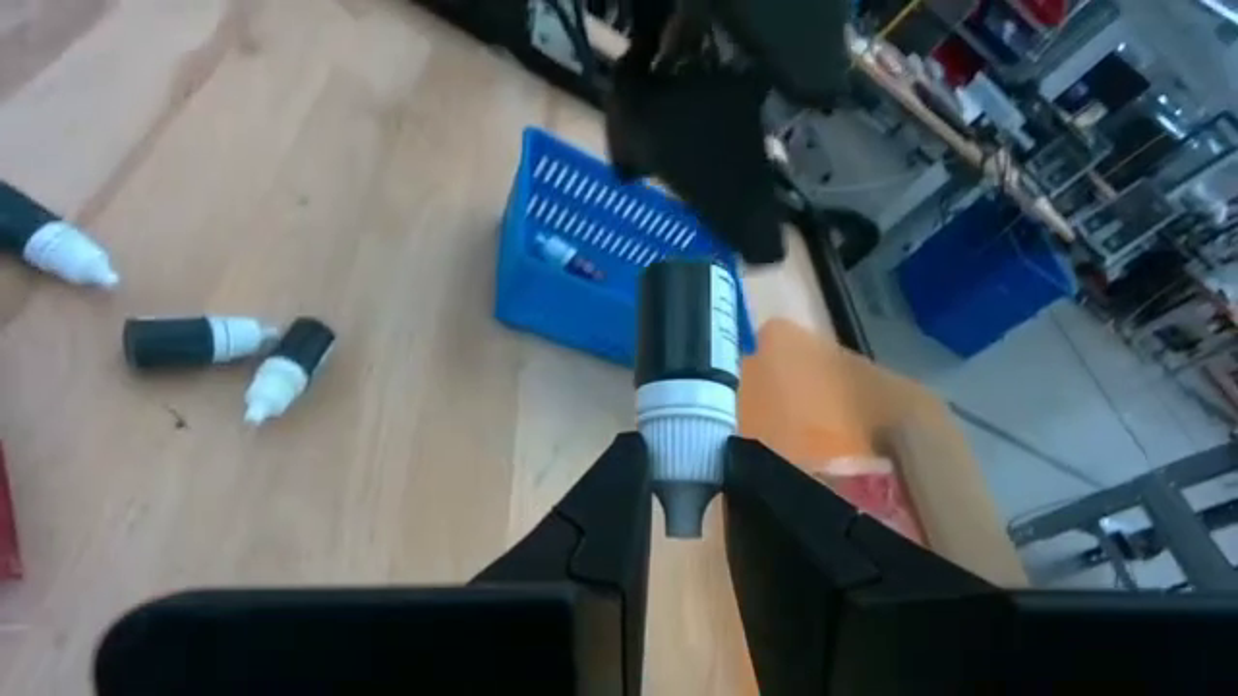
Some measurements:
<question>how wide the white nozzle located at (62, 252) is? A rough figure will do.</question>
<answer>2 centimetres.</answer>
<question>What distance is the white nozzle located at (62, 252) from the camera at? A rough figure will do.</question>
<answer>22 centimetres.</answer>
